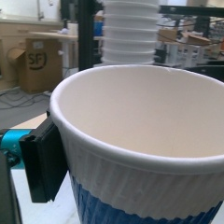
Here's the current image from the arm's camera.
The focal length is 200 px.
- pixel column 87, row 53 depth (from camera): 1.4 m
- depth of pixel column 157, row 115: 0.1 m
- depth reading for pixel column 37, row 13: 3.4 m
